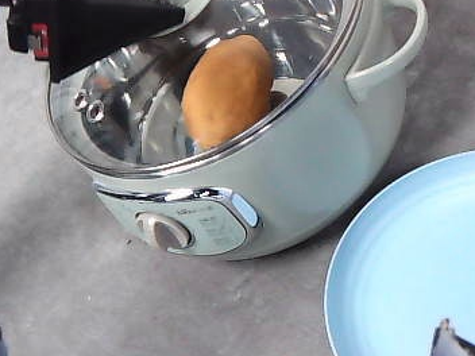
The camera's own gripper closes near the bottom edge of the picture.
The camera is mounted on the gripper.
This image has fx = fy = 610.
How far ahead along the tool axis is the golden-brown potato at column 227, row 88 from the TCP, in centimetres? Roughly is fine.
32
